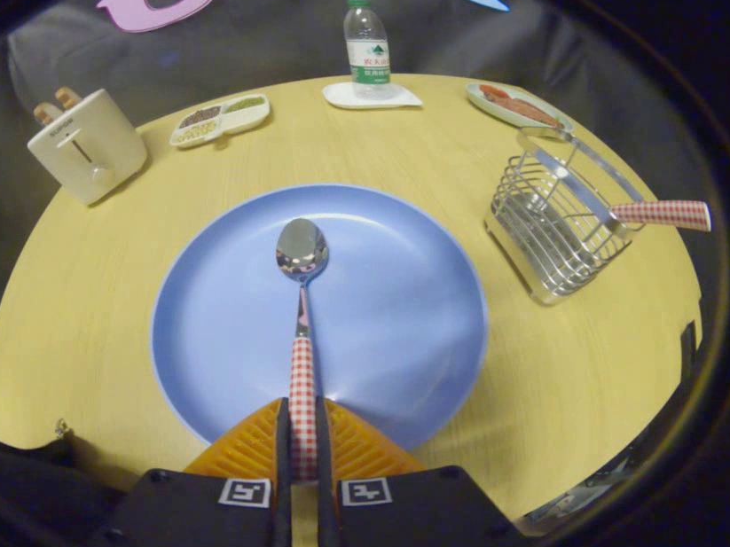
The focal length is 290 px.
From the camera, how far is the divided snack dish at pixel 220,119 (mm)? Maybe 340 mm.
In this picture, how far from the camera is the blue plate at pixel 406,313 (mm)? Looks like 177 mm.
Farther one, the white toaster at pixel 87,145 or the spoon at pixel 301,313? The white toaster is the farther one.
Which of pixel 294,173 and pixel 405,279 is the camera farther from? Pixel 294,173 sits farther back.
Which one is more distant from the lens: pixel 482,477 or pixel 154,140? Pixel 154,140.
The spoon at pixel 301,313 is how far from the white toaster at pixel 87,145 (mm)? Best guess: 366 mm.
